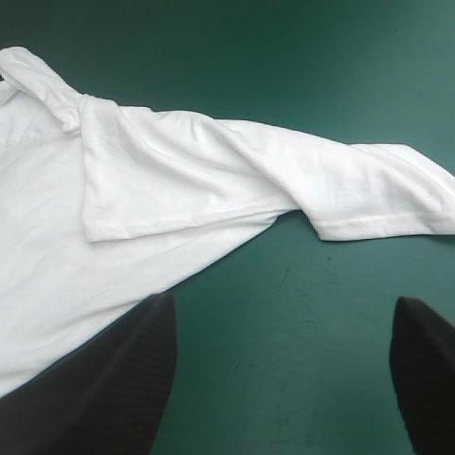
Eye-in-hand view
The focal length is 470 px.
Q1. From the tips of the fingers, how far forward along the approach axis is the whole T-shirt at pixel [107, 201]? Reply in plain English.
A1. Along where the gripper points, the separation between its tips and the whole T-shirt at pixel [107, 201] is 31.6 cm.

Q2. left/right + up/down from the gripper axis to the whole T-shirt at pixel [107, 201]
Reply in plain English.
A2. Aligning the claw with the whole T-shirt at pixel [107, 201] in the gripper's own frame takes 16.5 cm left and 8.1 cm down.

